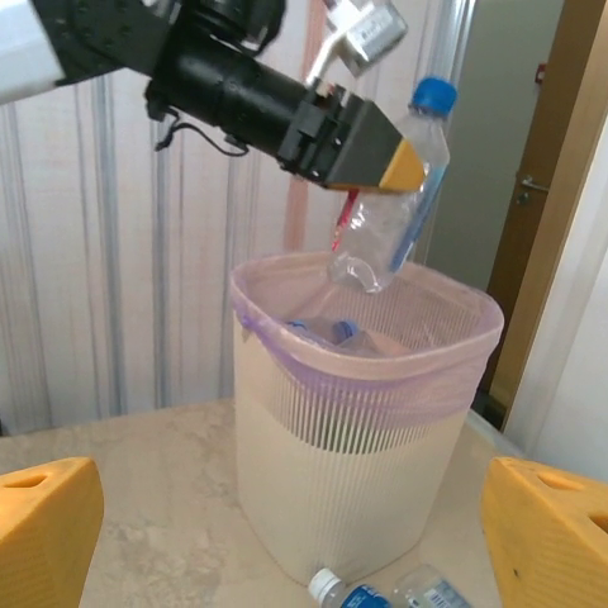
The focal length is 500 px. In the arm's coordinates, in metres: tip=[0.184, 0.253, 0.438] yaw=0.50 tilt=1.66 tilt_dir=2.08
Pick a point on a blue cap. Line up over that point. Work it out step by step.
Blue cap: pixel (436, 95)
Going straight down, the gripper lands: below the image
Error right in the image ~ 0.097 m
Error up in the image ~ 0.319 m
Image right, in the arm's axes = (cos(yaw), sin(yaw)) = (cos(0.50), sin(0.50)) = (0.878, 0.479)
Image up, in the arm's axes = (-sin(yaw), cos(yaw)) = (-0.479, 0.878)
Move = error right * image right + error up * image up = 0.097 * (0.878, 0.479) + 0.319 * (-0.479, 0.878) = (-0.068, 0.327) m
Goal = tip + move = (0.184, 0.253) + (-0.068, 0.327) = (0.116, 0.580) m
Length of the move = sqrt((-0.068)**2 + 0.327**2) = 0.334 m
Lined up to begin with (within 0.02 m)? 0.334 >= 0.02, so no
